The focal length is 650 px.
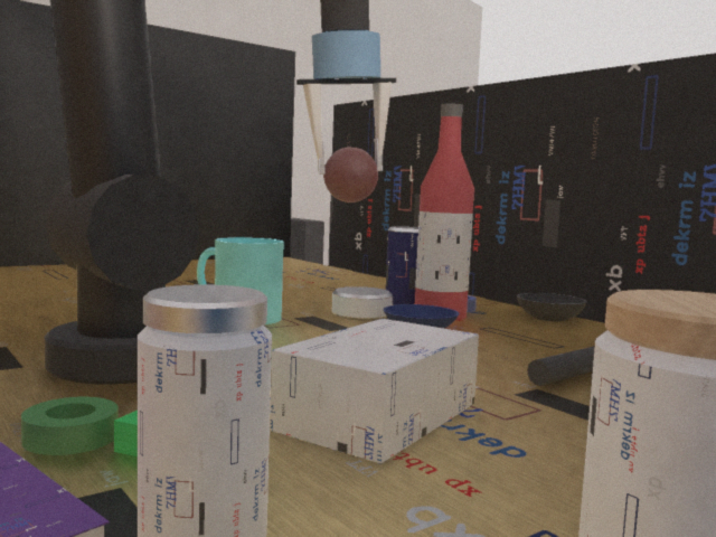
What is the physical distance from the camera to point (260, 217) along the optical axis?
63.04 inches

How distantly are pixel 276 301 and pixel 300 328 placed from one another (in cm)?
5.3

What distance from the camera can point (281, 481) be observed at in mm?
398

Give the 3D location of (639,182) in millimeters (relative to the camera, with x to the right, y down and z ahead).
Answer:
(450, -137, 1048)

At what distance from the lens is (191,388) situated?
28.3 centimetres

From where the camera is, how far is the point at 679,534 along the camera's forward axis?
0.235 metres

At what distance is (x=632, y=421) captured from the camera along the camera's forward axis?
245 mm

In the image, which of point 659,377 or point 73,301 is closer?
point 659,377

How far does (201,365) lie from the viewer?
0.282 m

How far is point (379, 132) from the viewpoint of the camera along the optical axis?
2.598 feet

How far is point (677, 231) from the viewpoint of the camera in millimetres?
1002

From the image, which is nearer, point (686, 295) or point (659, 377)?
point (659, 377)

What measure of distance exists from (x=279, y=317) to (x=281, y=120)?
0.857 meters

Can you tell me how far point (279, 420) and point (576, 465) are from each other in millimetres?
208

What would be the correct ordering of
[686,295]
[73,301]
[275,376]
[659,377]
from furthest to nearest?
[73,301] → [275,376] → [686,295] → [659,377]

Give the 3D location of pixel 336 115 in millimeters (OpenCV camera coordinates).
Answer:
(-57, -398, 1707)

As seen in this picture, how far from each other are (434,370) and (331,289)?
68.8 centimetres

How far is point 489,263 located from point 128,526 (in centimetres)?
105.0

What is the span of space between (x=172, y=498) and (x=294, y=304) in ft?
2.314

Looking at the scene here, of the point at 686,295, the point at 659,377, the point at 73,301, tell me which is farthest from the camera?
the point at 73,301

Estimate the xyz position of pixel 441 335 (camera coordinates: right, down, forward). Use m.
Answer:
(0.069, 0.055, 0.541)

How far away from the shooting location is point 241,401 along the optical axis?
0.292 meters

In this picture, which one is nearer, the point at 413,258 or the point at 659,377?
the point at 659,377
